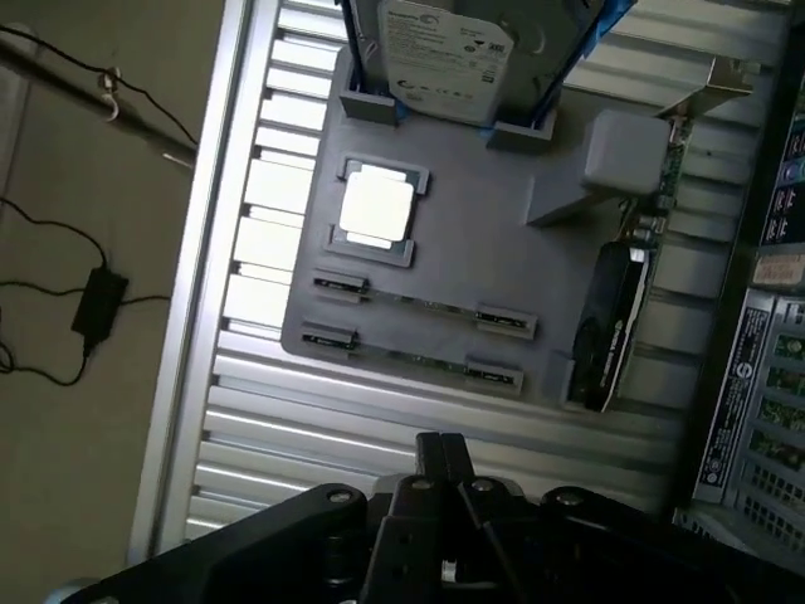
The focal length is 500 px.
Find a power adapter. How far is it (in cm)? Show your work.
Position in the image: (105, 290)
Endpoints: (84, 350), (111, 271)
Size in pixels = sqrt((111 - 84)^2 + (350 - 271)^2) = 83 px
Physical size ≈ 21.0 cm
Distance from the camera = focal length * physical size / size in pixels = 500 * 21.0 / 83 = 126.5 cm
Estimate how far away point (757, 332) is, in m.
0.313
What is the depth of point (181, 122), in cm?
118.4
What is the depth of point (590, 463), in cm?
34.0
